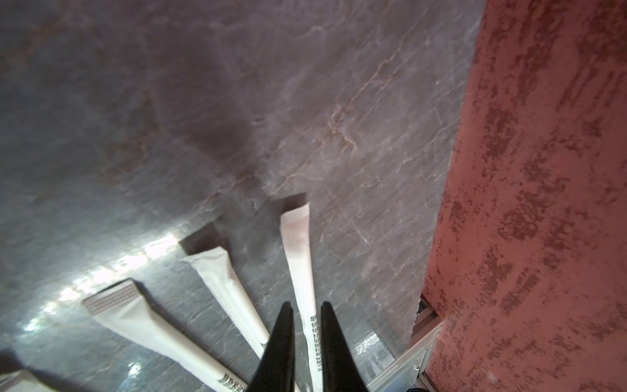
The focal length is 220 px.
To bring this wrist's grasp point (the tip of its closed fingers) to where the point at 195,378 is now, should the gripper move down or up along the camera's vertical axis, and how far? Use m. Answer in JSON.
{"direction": "down", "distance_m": 0.048}

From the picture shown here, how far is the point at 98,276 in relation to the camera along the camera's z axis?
0.07 m

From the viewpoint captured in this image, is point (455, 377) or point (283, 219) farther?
point (455, 377)

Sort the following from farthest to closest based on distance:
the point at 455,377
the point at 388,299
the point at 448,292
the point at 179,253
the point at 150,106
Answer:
the point at 455,377
the point at 448,292
the point at 388,299
the point at 179,253
the point at 150,106

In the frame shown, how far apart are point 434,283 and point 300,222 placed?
342 millimetres

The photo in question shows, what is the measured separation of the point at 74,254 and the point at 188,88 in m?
0.06

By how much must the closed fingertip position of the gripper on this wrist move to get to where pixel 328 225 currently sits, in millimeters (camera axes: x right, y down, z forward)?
(9, -34, 21)

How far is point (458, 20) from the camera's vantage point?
0.306ft

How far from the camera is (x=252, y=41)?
0.06 m

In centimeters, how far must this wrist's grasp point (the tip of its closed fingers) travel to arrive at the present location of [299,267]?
2.5

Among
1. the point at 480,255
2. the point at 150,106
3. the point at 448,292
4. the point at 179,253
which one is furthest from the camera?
the point at 448,292

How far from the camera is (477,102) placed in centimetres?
18.4

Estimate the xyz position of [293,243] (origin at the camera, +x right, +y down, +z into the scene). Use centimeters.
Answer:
(-0.8, 2.3, 10.5)

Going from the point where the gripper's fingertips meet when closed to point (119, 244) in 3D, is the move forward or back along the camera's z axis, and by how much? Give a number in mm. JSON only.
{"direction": "back", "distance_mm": 24}

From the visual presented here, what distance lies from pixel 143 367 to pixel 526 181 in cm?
27.3

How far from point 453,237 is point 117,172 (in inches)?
12.46

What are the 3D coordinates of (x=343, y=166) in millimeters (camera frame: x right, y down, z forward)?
(16, -11, 101)

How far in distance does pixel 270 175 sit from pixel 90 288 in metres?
0.07

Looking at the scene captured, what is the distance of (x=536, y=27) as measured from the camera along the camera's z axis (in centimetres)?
13.6

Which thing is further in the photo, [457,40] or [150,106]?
[457,40]

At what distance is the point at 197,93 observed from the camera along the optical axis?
62mm

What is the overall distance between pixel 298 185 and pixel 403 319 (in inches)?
9.87

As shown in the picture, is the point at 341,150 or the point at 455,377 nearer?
the point at 341,150

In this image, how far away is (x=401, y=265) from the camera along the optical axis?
0.18 metres

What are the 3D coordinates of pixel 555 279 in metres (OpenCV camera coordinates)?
(0.208, 0.069, 0.185)

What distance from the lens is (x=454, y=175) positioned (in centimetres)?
23.3

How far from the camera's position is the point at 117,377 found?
96mm
